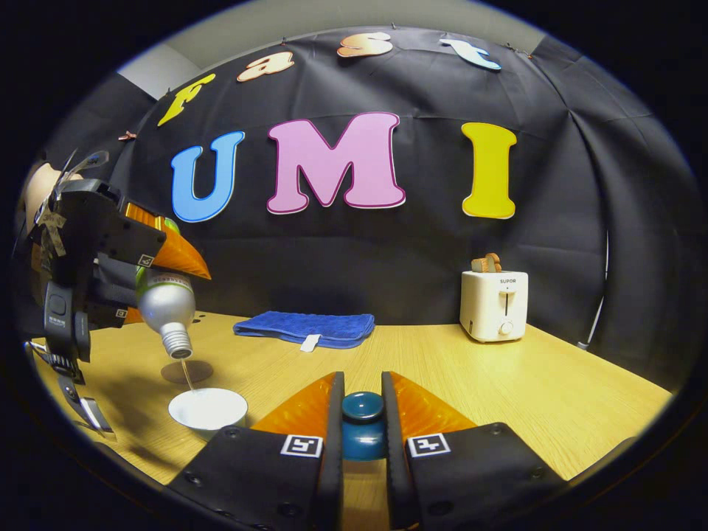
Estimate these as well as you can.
The depth at the spot at [232, 111] is 57.5 centimeters.
The z-distance from the camera to the spot at [461, 397] is 24.5 centimeters.
Between the spot at [481, 288] and the spot at [367, 387], the one lying at greater depth is the spot at [481, 288].
